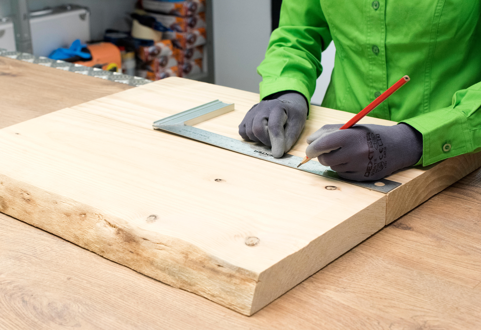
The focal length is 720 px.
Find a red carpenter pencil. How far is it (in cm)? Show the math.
Pixel: (369, 108)
Edge pixels: (297, 166), (409, 76)
Apparent size = √((409 − 297)² + (166 − 76)²) = 144 px
Physical size ≈ 15.3 cm
Distance = focal length × physical size / apparent size = 720 × 15.3 / 144 = 76.5 cm
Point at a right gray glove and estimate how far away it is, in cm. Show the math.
Pixel: (276, 122)
Edge pixels: (247, 140), (306, 102)
Apparent size = √((306 − 247)² + (140 − 102)²) = 70 px
Physical size ≈ 8.5 cm
Distance = focal length × physical size / apparent size = 720 × 8.5 / 70 = 87.4 cm
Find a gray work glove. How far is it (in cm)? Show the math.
Pixel: (366, 149)
Edge pixels: (305, 150), (422, 148)
Apparent size = √((422 − 305)² + (150 − 148)²) = 117 px
Physical size ≈ 12.5 cm
Distance = focal length × physical size / apparent size = 720 × 12.5 / 117 = 76.9 cm
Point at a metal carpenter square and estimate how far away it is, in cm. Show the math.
Pixel: (249, 147)
Edge pixels: (157, 121), (387, 192)
Apparent size = √((387 − 157)² + (192 − 121)²) = 241 px
Physical size ≈ 29.7 cm
Distance = focal length × physical size / apparent size = 720 × 29.7 / 241 = 88.7 cm
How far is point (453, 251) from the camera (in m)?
0.725
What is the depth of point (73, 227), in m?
0.741
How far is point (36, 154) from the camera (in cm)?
83.7
